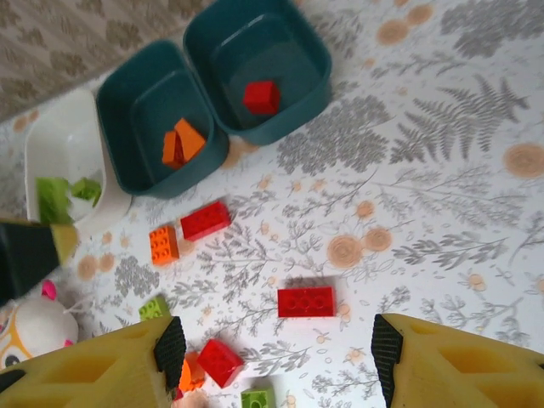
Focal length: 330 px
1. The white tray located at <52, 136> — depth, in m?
In camera coordinates, the white tray located at <52, 136> has a depth of 0.593 m.
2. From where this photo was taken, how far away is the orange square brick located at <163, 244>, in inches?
The orange square brick located at <163, 244> lies at roughly 18.0 in from the camera.
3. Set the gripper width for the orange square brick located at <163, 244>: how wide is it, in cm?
The breadth of the orange square brick located at <163, 244> is about 3.6 cm.
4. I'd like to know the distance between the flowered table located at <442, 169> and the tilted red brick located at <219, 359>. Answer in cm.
Measured in 3D, the distance from the flowered table located at <442, 169> to the tilted red brick located at <219, 359> is 33.8 cm.
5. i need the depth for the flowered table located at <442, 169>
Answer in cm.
From the viewpoint of this photo, the flowered table located at <442, 169> is 37.7 cm away.
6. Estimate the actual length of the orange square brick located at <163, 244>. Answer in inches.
Lengthwise, the orange square brick located at <163, 244> comes in at around 2.0 in.
